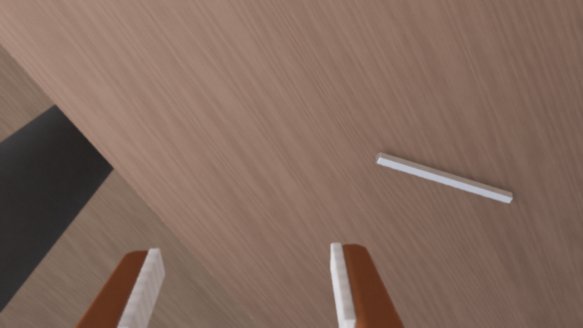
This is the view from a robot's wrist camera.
Question: Check the distance from my fingertips to the driver bit at (443, 178).
Answer: Estimated at 0.157 meters.

Question: Check the distance from my fingertips to pixel (138, 25).
Answer: Estimated at 0.144 meters.

Question: Check the distance from my fingertips to pixel (123, 176).
Answer: Estimated at 0.161 meters.

Question: Check the distance from my fingertips to pixel (469, 207).
Answer: Estimated at 0.181 meters.

